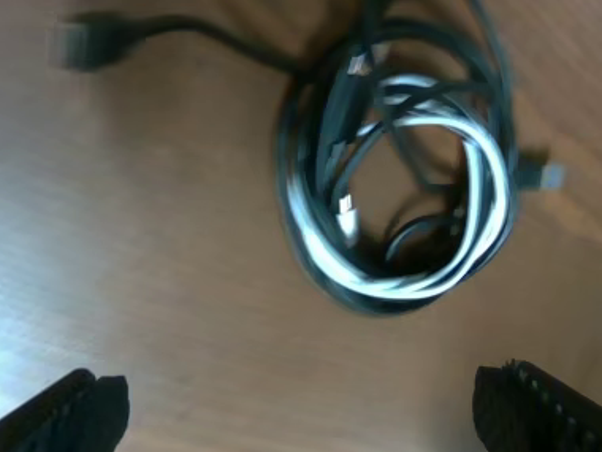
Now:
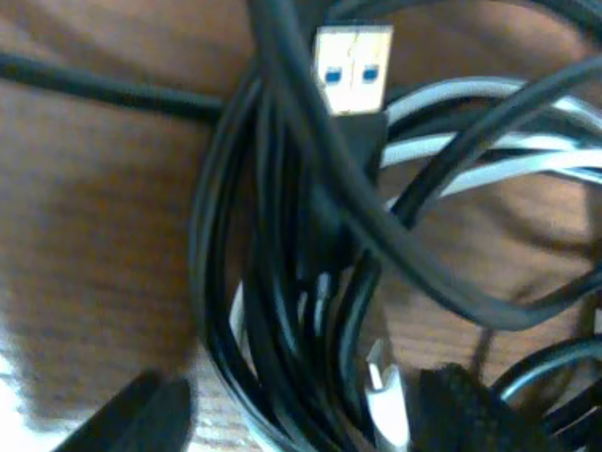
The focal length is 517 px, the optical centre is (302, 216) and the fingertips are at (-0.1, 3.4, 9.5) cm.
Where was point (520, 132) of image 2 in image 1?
[428, 106]
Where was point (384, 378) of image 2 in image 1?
[347, 210]
